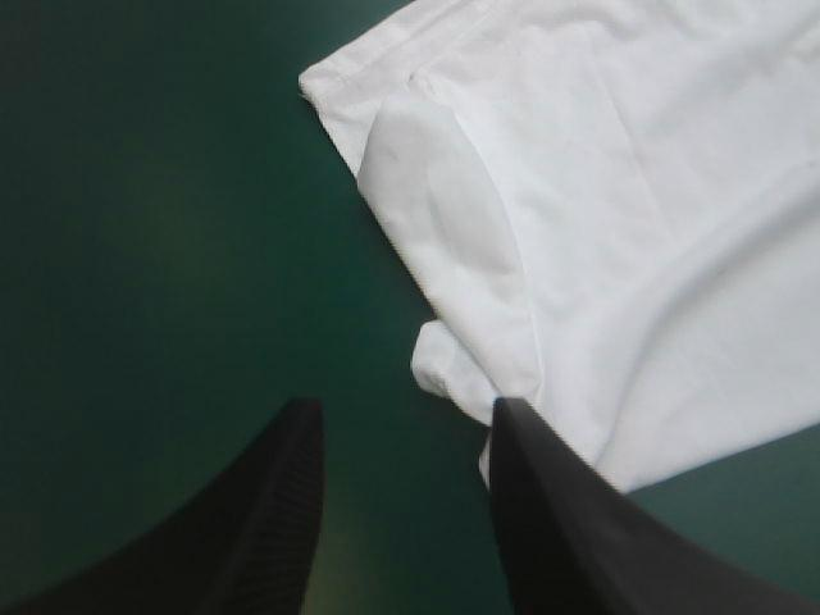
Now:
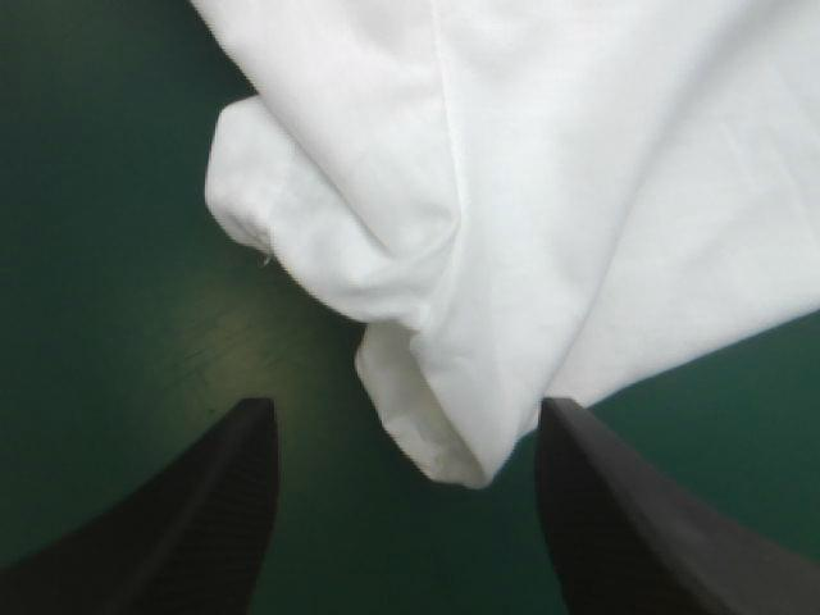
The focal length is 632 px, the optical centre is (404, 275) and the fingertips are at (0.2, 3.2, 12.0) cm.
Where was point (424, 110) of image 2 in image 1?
[523, 329]
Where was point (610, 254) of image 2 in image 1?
[619, 409]
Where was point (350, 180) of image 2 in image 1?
[486, 359]
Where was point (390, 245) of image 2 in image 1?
[505, 391]
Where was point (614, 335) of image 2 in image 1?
[624, 457]
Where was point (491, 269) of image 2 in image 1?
[555, 411]
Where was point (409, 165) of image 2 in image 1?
[515, 353]
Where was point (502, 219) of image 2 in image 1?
[561, 386]
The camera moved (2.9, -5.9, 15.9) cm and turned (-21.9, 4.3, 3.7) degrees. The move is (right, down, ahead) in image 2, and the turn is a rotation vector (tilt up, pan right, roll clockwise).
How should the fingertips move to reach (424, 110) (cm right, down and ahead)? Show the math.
In image 1: (523, 329)
Lens distortion: small
Corrected for the turn = (523, 329) rotated by (21.9, -4.3, -3.7) degrees = (473, 76)
Shift in x = 473 − 424 = 49 px
Pixels from centre = 473 − 404 = 69 px
Depth = (focal length × move right − pixels from centre × move ahead) ÷ shift = (632 × 2.9 − 69 × 15.9) ÷ 49 = (1832.8 − 1097.1) ÷ 49 = 735.7 ÷ 49 = 15.0 cm
Right of the camera = (x − centre x) × depth ÷ focal length = (424 − 404) × 15.0 ÷ 632 = 0.5 cm
Down from the camera = (y − centre y) × depth ÷ focal length = (110 − 275) × 15.0 ÷ 632 = -3.9 cm
From the fingertips = (right, down, depth) − fingertips = (0.5, -3.9, 15.0) − (0.2, 3.2, 12.0) = (0.3, -7.1, 3.0) cm
Would closing now pinch that exact spot? no
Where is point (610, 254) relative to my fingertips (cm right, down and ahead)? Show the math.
In image 1: (619, 409)
Lens distortion: small
Corrected for the turn = (619, 409) rotated by (21.9, -4.3, -3.7) degrees = (566, 152)
Shift in y = 152 − 254 = -102 px
Pixels from centre = 152 − 275 = -123 px
Depth = (focal length × move down − pixels from centre × move ahead) ÷ shift = (632 × (-5.9) − (-123) × 15.9) ÷ (-102) = (-3728.8 − (-1955.7)) ÷ (-102) = -1773.1 ÷ (-102) = 17.4 cm
Right of the camera = (x − centre x) × depth ÷ focal length = (610 − 404) × 17.4 ÷ 632 = 5.7 cm
Down from the camera = (y − centre y) × depth ÷ focal length = (254 − 275) × 17.4 ÷ 632 = -0.6 cm
From the fingertips = (right, down, depth) − fingertips = (5.7, -0.6, 17.4) − (0.2, 3.2, 12.0) = (5.5, -3.8, 5.4) cm
Would closing now pinch that exact spot? no
